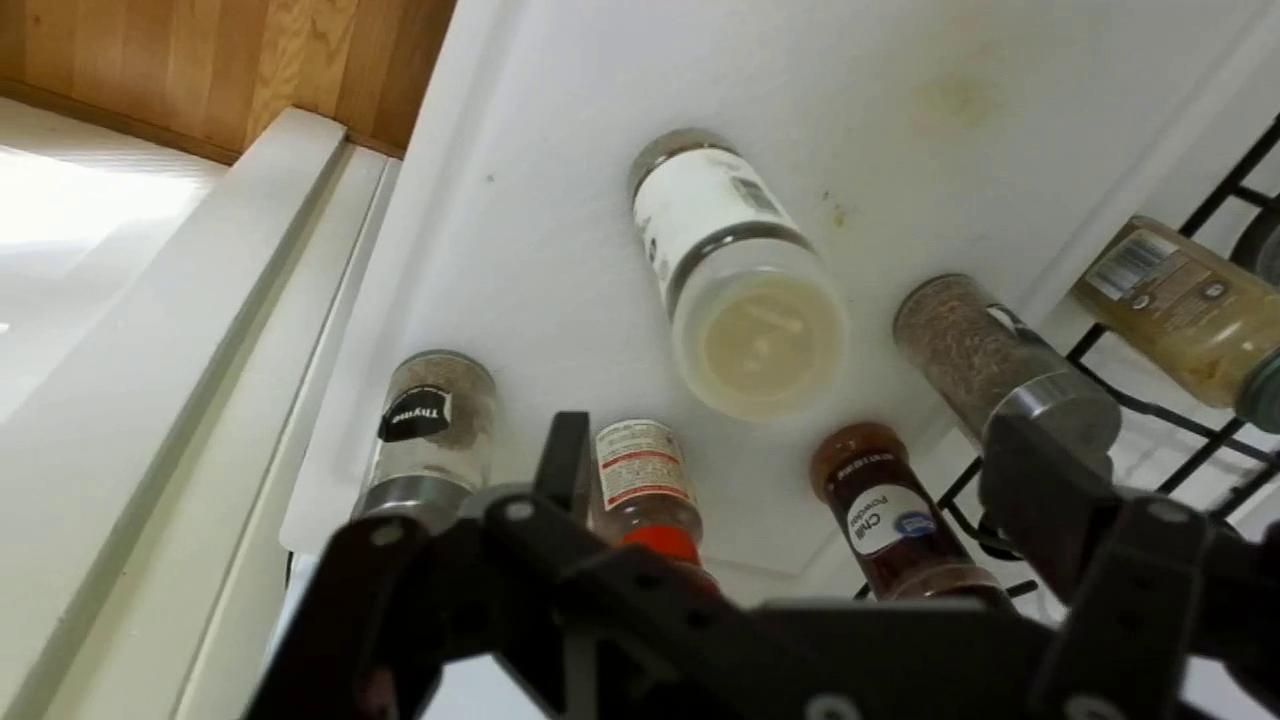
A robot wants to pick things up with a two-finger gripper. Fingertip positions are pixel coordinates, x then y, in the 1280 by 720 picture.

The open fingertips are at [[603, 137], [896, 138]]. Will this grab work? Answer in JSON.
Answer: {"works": false, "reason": "misses"}

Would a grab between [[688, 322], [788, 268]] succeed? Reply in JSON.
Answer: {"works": false, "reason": "too_narrow"}

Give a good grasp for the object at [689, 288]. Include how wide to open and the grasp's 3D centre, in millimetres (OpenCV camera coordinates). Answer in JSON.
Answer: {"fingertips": [[632, 354], [849, 234]], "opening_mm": 67, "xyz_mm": [26, -18, 202]}

